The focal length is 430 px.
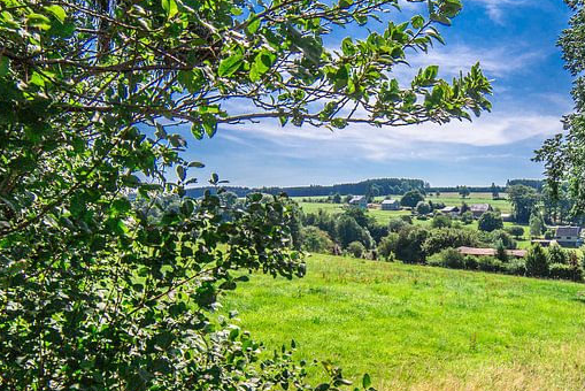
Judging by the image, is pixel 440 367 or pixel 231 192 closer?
pixel 231 192

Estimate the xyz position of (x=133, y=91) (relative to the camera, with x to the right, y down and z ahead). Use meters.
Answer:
(-0.59, -0.40, 1.71)

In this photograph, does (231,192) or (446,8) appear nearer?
(446,8)

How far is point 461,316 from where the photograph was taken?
1457cm

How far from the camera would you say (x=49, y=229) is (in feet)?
6.52

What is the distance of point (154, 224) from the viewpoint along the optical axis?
2026mm

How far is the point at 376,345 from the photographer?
1121 centimetres

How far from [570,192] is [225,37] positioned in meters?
20.1

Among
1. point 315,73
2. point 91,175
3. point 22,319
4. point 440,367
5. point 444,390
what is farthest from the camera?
point 440,367

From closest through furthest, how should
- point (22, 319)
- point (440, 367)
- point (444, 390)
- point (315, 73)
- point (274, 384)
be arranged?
point (315, 73), point (22, 319), point (274, 384), point (444, 390), point (440, 367)

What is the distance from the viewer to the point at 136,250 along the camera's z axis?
238cm

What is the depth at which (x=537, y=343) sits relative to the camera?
37.3ft

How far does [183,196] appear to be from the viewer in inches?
87.7

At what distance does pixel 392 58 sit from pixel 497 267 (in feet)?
136

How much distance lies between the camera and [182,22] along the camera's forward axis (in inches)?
54.1

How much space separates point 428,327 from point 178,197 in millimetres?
12465

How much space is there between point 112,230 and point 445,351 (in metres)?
10.9

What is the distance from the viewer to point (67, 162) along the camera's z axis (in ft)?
7.85

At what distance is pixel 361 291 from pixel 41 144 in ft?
58.5

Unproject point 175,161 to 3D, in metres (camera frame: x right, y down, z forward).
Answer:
(-0.56, -0.17, 2.19)

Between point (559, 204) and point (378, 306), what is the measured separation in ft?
33.7

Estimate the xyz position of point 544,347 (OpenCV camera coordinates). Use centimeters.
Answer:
(667, 402, 1083)

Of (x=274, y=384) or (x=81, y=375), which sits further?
(x=274, y=384)
